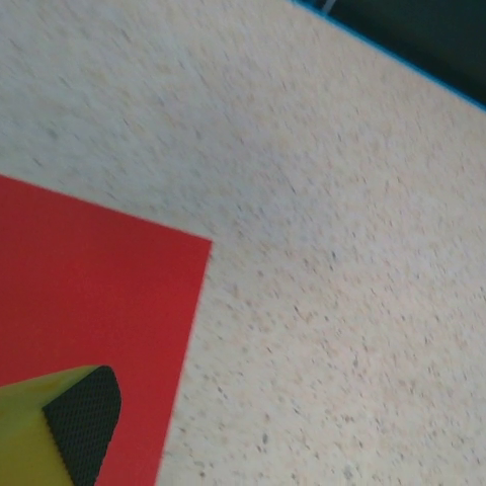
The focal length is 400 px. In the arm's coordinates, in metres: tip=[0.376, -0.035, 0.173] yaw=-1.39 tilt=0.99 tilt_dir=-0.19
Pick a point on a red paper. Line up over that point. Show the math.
Red paper: pixel (86, 284)
Spot straight below the gripper: (169, 404)
Error right in the image ≈ -0.055 m
Error up in the image ≈ 0.064 m
Image right, in the arm's axes = (cos(yaw), sin(yaw)) = (cos(-1.39), sin(-1.39)) = (0.180, -0.984)
Image up, in the arm's axes = (-sin(yaw), cos(yaw)) = (0.984, 0.180)
Move = error right × image right + error up × image up = -0.055 × (0.180, -0.984) + 0.064 × (0.984, 0.180) = (0.053, 0.066) m
Goal = tip + move = (0.376, -0.035) + (0.053, 0.066) = (0.429, 0.031) m
Distance to move = √(0.053² + 0.066²) = 0.085 m
Lined up before moving (within 0.02 m)? 0.085 ≥ 0.02, so no
